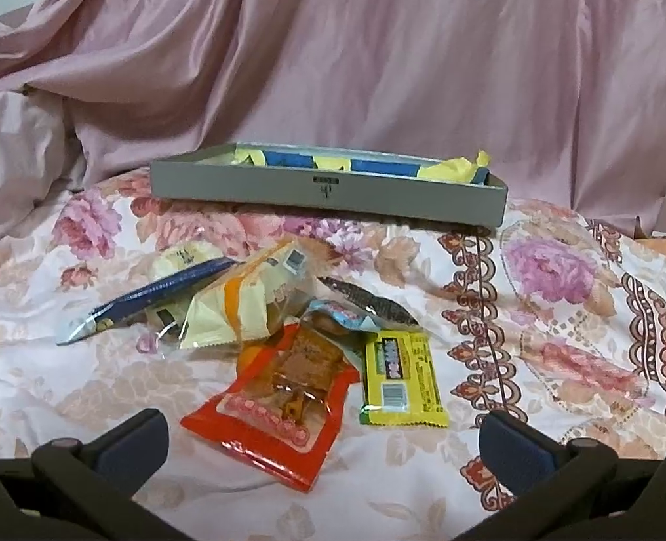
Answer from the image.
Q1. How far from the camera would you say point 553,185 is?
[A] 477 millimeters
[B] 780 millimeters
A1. B

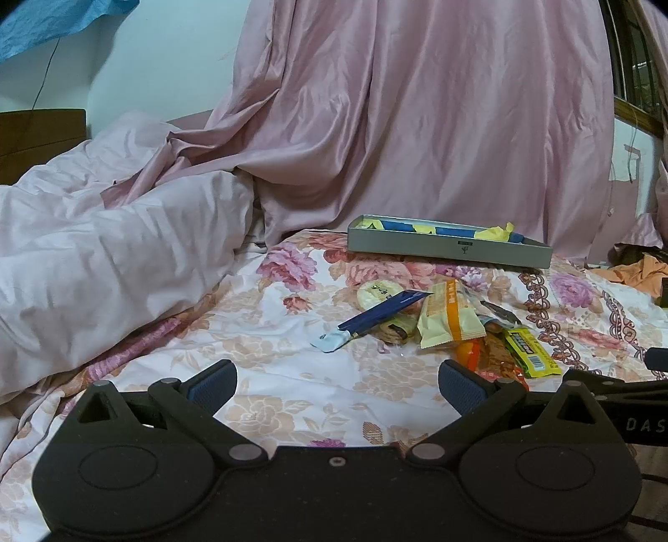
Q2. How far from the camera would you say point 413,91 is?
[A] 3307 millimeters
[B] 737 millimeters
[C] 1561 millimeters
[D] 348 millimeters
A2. B

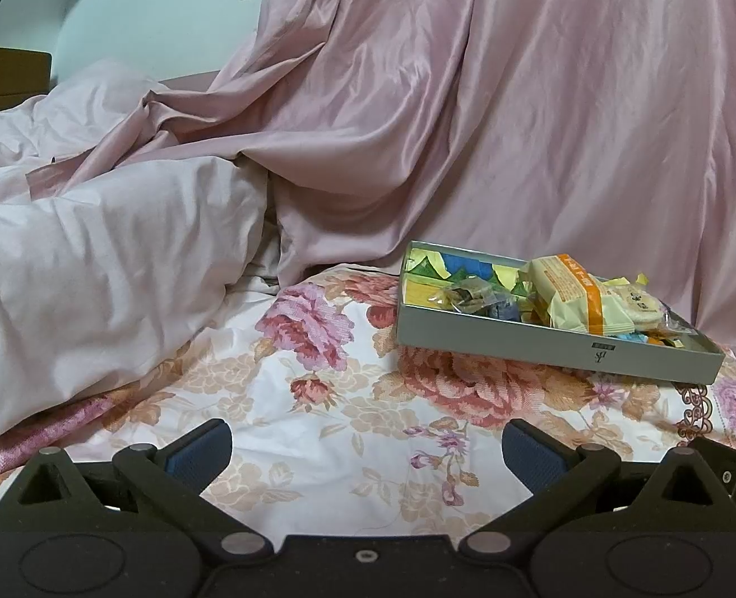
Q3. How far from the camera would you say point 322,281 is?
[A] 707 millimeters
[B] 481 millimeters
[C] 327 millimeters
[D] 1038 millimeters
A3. B

